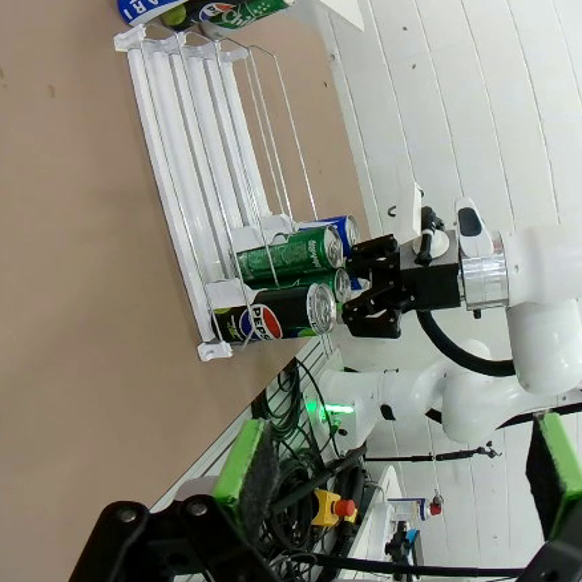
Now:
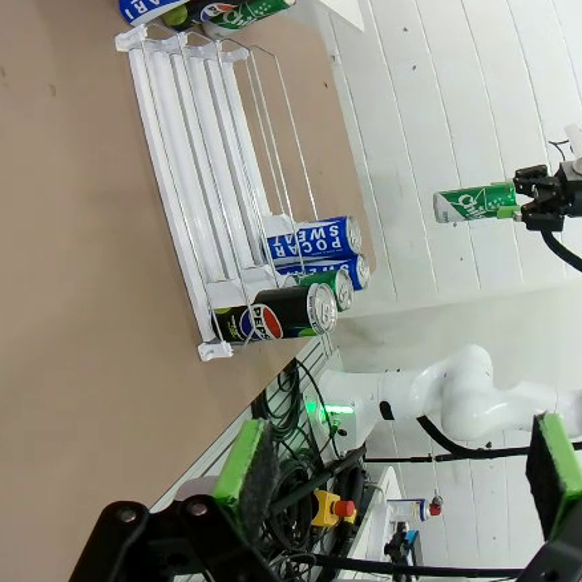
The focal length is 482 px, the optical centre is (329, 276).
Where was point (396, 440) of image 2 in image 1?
[397, 439]
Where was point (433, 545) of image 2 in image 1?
[434, 544]
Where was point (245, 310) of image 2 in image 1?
[244, 310]
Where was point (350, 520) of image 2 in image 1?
[350, 519]
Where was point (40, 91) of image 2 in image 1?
[39, 92]
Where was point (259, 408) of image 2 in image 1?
[259, 408]
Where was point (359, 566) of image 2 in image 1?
[359, 566]
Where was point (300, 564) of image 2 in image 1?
[301, 563]
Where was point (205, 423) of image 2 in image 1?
[205, 423]
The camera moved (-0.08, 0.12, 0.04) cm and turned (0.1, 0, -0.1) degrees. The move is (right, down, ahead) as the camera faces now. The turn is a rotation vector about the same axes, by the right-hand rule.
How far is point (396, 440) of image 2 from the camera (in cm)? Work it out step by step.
In image 1: (397, 439)
Lens distortion: too large to triangulate
Depth ~ 228.4 cm
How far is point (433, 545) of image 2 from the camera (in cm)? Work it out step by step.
In image 1: (434, 544)
Lens distortion: too large to triangulate
Depth ~ 241.2 cm
